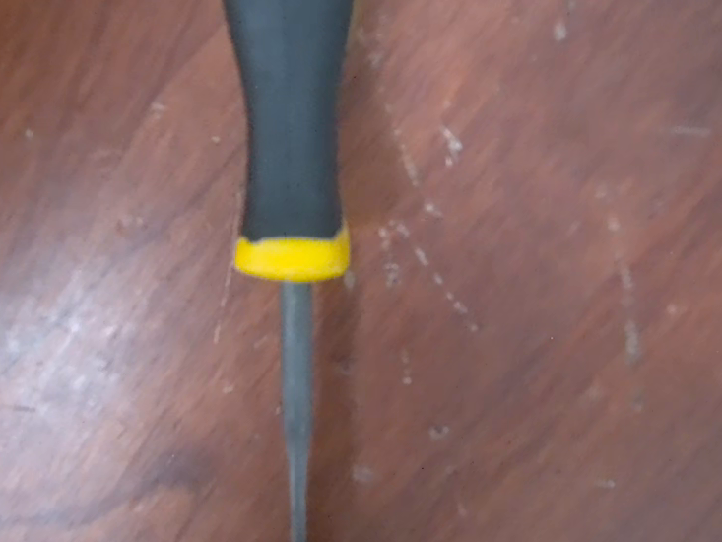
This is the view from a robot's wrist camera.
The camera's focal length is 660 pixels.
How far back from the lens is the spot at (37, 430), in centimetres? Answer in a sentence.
Relative to the camera, the spot at (37, 430) sits at a depth of 8.7 cm.
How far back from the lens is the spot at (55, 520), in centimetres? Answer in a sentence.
Relative to the camera, the spot at (55, 520) sits at a depth of 9.1 cm.
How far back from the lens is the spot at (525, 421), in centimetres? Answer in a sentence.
Relative to the camera, the spot at (525, 421) sits at a depth of 9.2 cm.
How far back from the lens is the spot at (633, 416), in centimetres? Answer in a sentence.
Relative to the camera, the spot at (633, 416) sits at a depth of 9.3 cm.
